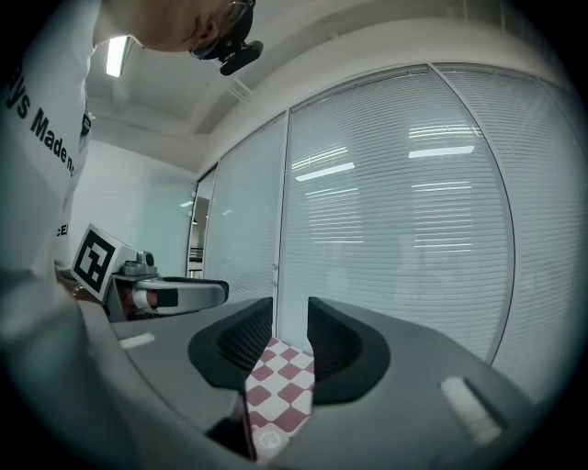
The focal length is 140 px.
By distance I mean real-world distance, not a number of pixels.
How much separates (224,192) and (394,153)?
1456 mm

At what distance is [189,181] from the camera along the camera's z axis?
6.956ft

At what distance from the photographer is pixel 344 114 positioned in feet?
2.20

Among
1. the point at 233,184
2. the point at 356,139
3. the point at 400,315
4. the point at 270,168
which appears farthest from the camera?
the point at 233,184

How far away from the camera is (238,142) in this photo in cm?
135.0

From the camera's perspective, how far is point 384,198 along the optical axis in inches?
20.62

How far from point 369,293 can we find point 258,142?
1386mm

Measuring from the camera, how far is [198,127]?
204.9 cm

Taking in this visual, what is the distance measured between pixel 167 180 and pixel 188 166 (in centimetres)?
49.0

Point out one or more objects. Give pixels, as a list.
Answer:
- white cup (267,441)
- window blinds (413,202)

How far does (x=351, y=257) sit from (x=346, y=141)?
2.003 ft

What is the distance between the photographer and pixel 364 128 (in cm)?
59.8

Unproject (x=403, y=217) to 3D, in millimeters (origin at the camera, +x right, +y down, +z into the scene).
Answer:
(446, -63, 469)

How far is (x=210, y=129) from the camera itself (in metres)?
2.26

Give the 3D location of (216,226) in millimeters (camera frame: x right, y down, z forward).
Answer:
(-801, -68, 1361)

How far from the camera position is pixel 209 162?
6.247ft

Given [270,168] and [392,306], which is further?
[270,168]

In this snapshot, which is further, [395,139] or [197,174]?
[197,174]
